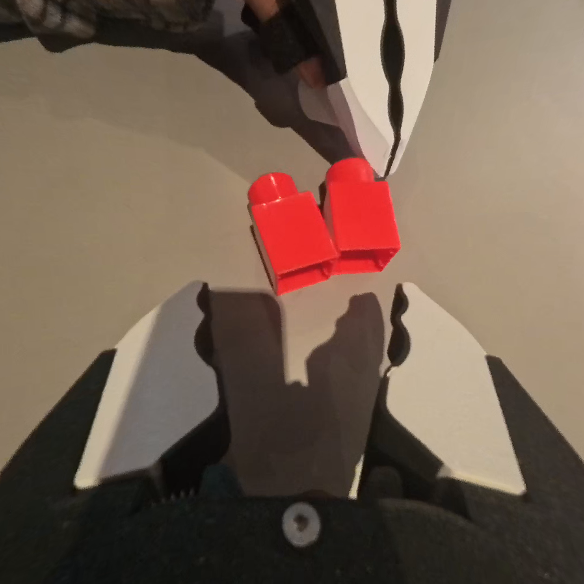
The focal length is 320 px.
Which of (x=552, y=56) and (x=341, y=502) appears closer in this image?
(x=341, y=502)

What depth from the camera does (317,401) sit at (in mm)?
157

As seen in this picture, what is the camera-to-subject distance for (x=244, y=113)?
213mm

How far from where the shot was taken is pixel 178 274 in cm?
17.6

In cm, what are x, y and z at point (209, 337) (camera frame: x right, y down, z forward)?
(-2.7, 1.6, 10.7)

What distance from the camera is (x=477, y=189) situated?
0.203m

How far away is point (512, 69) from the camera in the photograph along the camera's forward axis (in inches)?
9.36

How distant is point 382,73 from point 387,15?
0.99 inches

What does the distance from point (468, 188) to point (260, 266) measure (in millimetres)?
143

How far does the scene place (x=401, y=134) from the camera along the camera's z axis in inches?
6.67

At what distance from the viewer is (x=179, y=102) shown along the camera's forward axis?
0.700 feet

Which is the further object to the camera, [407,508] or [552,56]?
[552,56]

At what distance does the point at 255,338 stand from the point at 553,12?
1.169 feet

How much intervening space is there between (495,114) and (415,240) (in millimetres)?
122

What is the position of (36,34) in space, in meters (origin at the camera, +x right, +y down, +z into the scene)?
(-0.168, -0.168, 0.225)

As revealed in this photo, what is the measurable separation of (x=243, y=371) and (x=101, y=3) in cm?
23.1

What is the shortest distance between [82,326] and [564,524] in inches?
7.52

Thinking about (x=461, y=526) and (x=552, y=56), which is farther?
(x=552, y=56)

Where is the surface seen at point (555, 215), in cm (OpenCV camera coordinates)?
(16.9, -4.8, 19.9)

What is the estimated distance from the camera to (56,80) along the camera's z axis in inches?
8.42

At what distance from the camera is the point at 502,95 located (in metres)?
0.229
